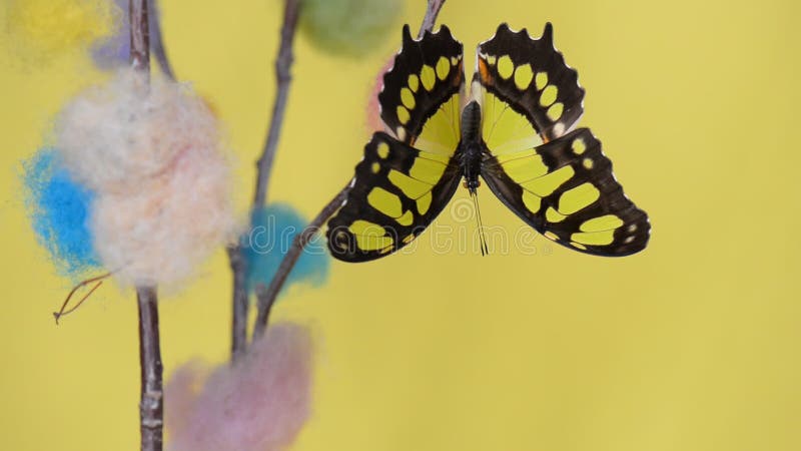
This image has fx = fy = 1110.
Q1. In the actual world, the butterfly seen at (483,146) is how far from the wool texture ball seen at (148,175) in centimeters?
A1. 8.9 centimeters

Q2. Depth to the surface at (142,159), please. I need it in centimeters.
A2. 28.3 centimeters

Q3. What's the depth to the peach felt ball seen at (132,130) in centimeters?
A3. 28.3 centimeters

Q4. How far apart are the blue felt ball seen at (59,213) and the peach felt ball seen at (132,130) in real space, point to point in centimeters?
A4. 2.9 centimeters

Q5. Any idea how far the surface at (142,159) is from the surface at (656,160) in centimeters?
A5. 15.6 centimeters

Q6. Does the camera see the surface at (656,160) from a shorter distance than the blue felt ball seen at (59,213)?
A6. No

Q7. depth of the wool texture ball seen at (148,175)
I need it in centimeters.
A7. 28.4 centimeters

